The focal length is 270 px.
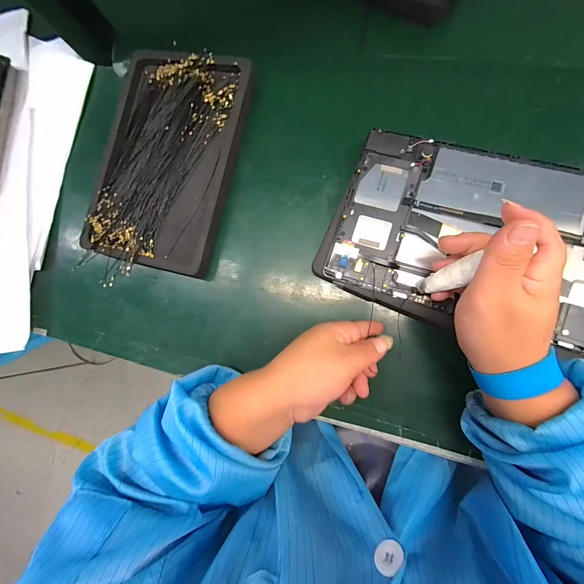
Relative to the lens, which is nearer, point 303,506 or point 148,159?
point 303,506

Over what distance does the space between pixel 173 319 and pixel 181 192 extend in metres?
0.14

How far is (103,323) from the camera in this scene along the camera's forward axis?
33.1cm

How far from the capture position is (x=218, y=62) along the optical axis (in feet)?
0.99

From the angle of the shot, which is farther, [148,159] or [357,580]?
[148,159]

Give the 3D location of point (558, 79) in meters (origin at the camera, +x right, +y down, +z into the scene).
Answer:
(0.258, -0.206, 0.264)

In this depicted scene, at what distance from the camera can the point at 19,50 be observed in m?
0.36

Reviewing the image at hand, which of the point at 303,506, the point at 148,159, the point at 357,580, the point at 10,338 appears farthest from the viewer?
the point at 10,338

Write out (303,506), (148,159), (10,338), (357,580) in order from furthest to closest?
1. (10,338)
2. (148,159)
3. (303,506)
4. (357,580)

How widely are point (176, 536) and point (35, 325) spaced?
310 millimetres

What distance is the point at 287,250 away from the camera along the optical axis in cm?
30.0

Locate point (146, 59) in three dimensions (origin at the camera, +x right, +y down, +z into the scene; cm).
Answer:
(-17.2, -27.6, 32.3)

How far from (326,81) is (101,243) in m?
0.34

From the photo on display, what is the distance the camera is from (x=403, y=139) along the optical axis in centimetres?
25.7

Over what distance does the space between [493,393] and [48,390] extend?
1.43 metres

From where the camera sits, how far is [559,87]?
26.3cm

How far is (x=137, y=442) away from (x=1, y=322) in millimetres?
309

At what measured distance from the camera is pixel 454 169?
25.0cm

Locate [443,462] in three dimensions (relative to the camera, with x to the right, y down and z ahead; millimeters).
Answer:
(148, 166, 265)

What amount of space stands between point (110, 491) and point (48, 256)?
30.0 cm

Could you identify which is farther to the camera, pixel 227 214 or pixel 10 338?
pixel 10 338

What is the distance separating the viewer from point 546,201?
0.776 feet

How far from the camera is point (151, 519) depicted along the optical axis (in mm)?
181
